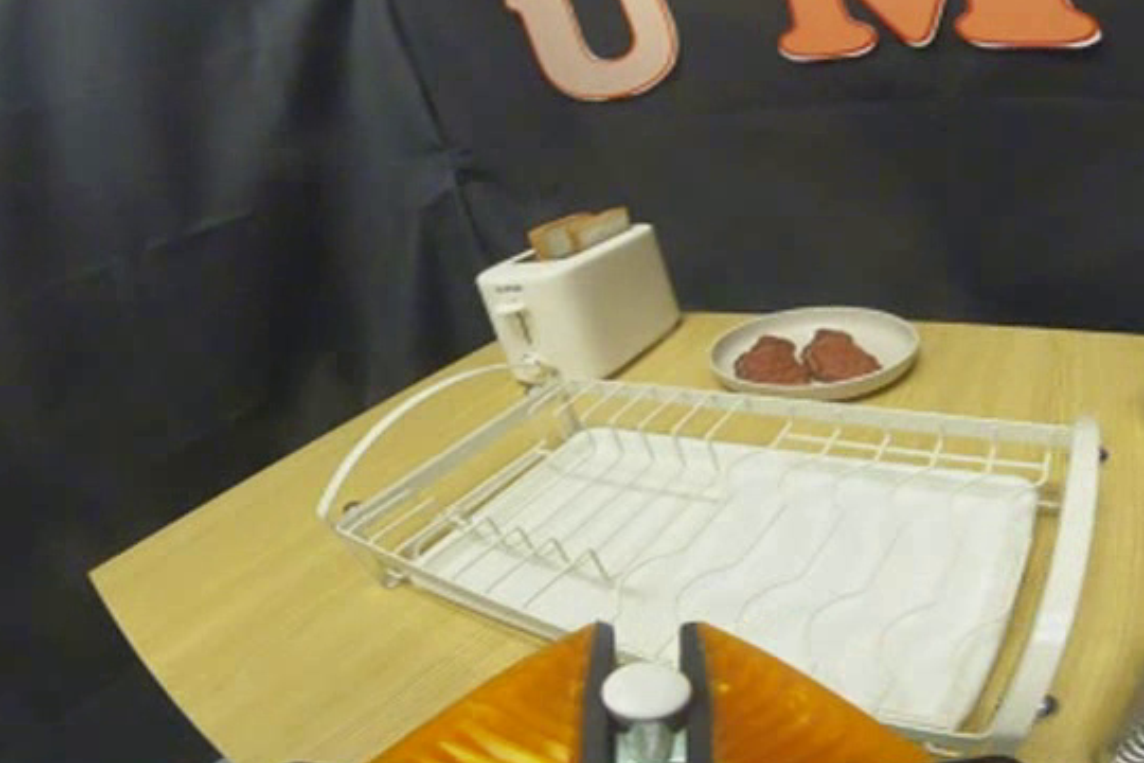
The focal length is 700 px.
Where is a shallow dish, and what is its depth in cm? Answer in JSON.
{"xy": [884, 376], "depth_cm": 54.5}
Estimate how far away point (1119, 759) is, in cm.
20.4
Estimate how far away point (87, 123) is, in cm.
62.9
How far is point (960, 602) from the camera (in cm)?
32.5
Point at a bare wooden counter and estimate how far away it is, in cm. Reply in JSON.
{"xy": [267, 622], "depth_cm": 44.1}
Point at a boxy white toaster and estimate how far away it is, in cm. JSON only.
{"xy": [579, 304], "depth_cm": 66.2}
